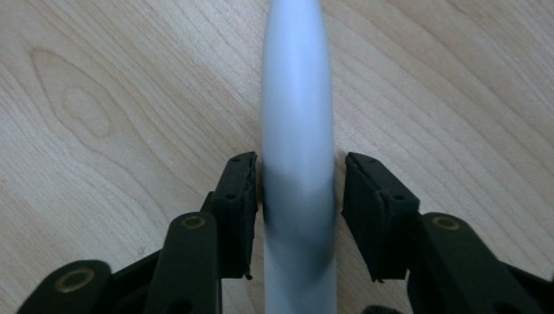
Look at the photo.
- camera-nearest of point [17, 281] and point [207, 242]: point [207, 242]
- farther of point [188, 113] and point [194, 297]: point [188, 113]
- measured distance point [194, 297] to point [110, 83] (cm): 9.8
